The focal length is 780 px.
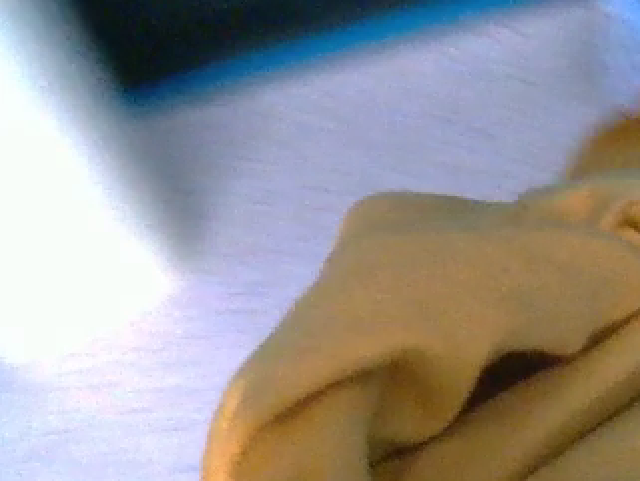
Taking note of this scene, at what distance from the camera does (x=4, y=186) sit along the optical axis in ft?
1.002

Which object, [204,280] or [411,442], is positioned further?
[204,280]

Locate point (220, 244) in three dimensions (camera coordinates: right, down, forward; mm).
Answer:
(-52, 3, 418)

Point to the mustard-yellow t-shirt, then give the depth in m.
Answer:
[543,428], 0.085 m

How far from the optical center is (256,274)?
1.321ft

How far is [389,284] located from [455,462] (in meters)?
0.021

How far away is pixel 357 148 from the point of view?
43.1 cm

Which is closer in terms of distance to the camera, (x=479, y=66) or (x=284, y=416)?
(x=284, y=416)

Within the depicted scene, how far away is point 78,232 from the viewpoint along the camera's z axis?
343 mm

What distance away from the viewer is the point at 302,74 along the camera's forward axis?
0.469m

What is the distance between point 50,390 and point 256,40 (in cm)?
23.7

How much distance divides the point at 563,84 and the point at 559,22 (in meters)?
0.045

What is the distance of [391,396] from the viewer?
3.38 inches

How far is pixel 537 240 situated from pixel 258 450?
0.039 metres

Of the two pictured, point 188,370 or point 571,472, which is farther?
point 188,370

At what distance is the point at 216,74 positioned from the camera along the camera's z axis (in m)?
0.485

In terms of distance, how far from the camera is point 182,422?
36.7 centimetres

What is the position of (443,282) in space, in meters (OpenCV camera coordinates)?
(0.014, 0.005, 0.085)
